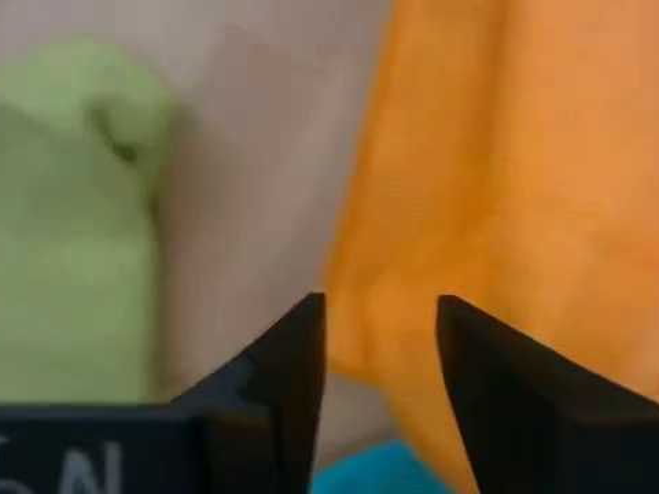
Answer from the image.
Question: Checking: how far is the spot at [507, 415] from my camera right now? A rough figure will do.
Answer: Roughly 7 centimetres.

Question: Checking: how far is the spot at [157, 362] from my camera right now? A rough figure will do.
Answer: Roughly 16 centimetres.

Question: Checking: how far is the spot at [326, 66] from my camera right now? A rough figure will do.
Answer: Roughly 16 centimetres.

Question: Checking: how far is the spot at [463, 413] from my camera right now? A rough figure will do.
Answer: Roughly 9 centimetres.

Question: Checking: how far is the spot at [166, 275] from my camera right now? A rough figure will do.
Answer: Roughly 16 centimetres.

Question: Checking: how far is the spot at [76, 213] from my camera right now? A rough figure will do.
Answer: Roughly 14 centimetres.

